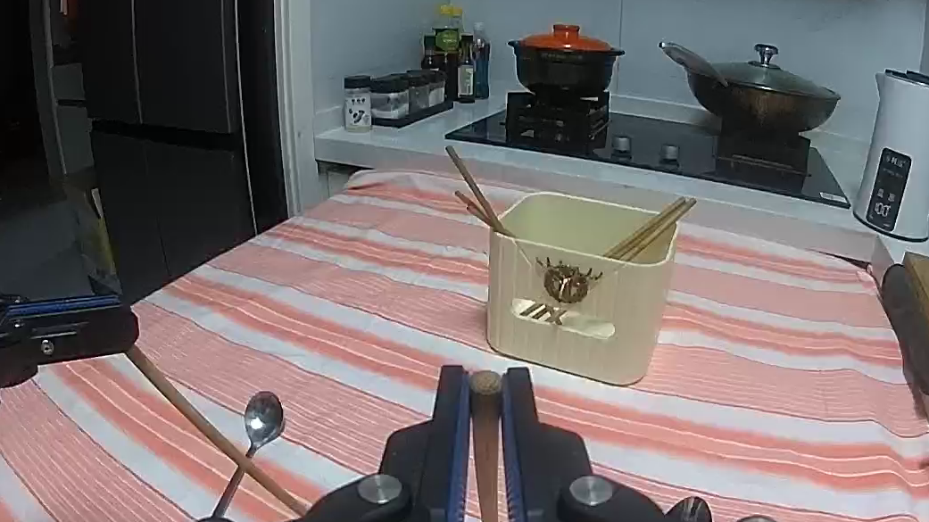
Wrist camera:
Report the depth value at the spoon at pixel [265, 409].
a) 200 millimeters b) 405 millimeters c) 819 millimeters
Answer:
b) 405 millimeters
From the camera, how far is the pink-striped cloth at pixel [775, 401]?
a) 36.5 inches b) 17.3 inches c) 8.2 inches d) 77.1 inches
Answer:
b) 17.3 inches
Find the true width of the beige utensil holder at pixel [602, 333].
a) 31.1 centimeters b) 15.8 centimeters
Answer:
b) 15.8 centimeters
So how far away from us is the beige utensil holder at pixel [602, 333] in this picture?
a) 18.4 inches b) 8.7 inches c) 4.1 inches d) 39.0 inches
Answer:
a) 18.4 inches
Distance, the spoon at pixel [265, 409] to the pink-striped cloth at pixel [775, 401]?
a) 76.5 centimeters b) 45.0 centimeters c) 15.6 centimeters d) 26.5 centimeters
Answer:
b) 45.0 centimeters
